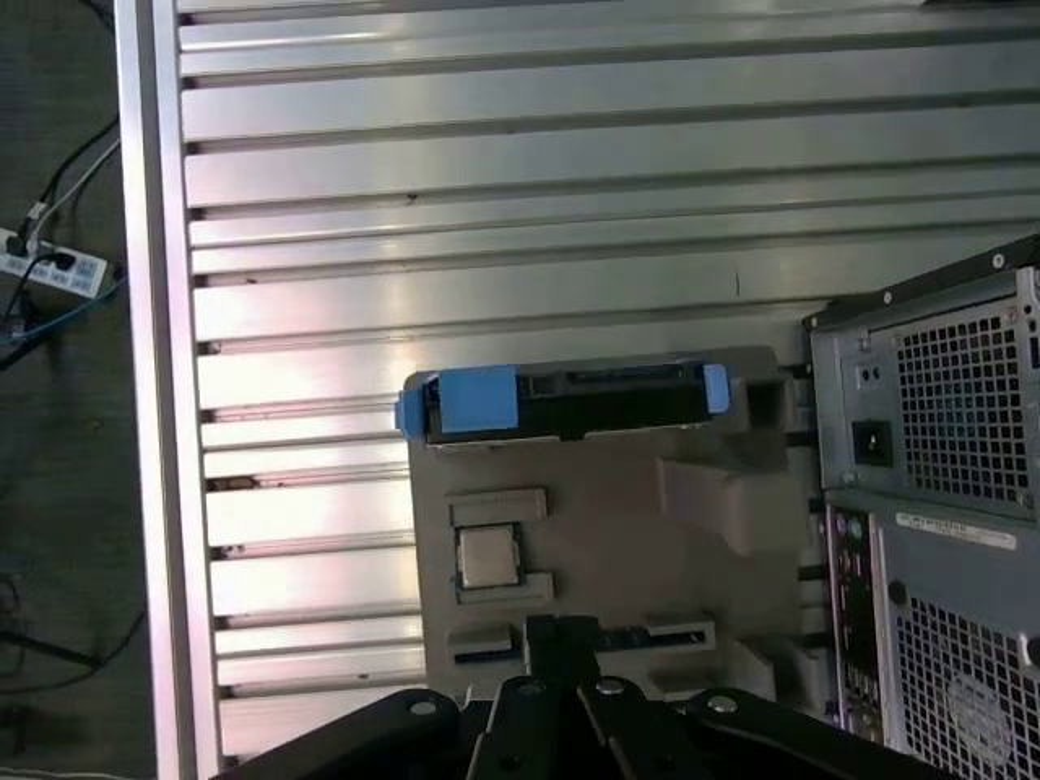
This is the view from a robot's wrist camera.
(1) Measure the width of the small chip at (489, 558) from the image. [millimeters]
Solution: 32 millimeters.
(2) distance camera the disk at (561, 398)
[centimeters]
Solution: 22.3 centimeters.
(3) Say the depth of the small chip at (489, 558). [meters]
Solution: 0.358 meters.
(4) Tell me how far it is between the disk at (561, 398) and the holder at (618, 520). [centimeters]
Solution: 16.8 centimeters.
